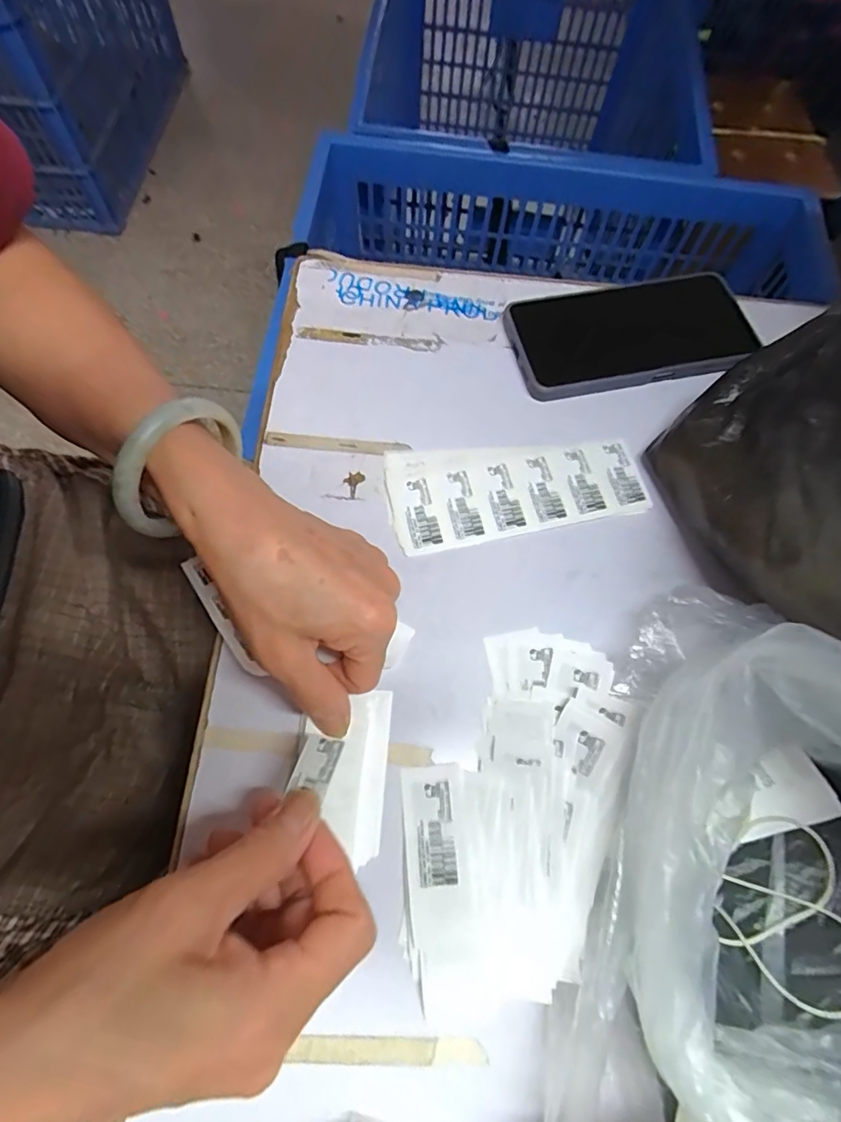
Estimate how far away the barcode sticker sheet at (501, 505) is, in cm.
31.8
